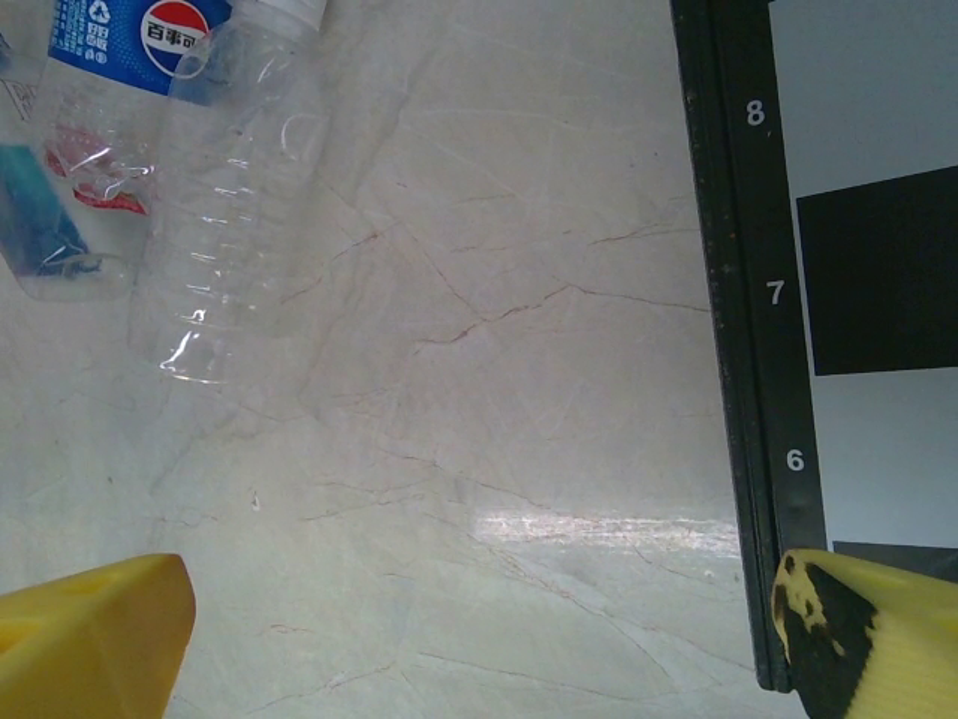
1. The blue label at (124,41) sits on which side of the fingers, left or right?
left
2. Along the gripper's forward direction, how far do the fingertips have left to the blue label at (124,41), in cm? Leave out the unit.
16.9
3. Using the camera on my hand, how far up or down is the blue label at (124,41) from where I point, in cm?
8.3 up
